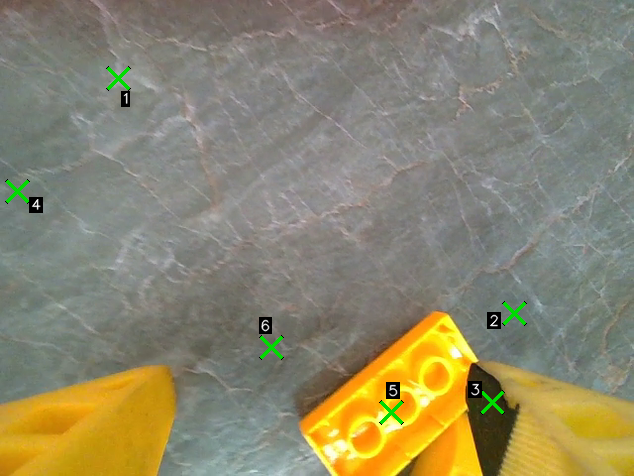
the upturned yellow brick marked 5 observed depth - 13.3 cm
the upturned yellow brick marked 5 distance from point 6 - 4.7 cm
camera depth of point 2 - 15.9 cm
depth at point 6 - 13.6 cm
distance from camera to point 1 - 13.0 cm
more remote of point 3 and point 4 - Point 4
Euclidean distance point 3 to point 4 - 14.4 cm
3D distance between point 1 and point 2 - 17.3 cm
